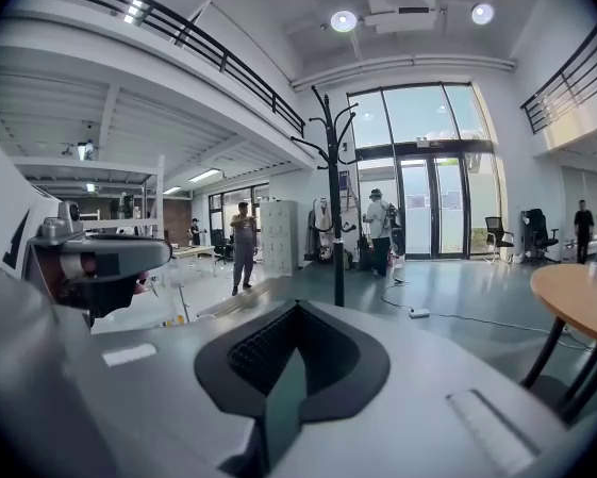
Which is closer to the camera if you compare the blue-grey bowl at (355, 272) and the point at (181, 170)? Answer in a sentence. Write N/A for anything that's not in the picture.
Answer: N/A
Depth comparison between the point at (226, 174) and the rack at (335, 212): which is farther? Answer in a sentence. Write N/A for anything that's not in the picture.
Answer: I'd go with the point at (226, 174).
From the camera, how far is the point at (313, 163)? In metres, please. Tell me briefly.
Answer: About 3.63 metres from the camera.
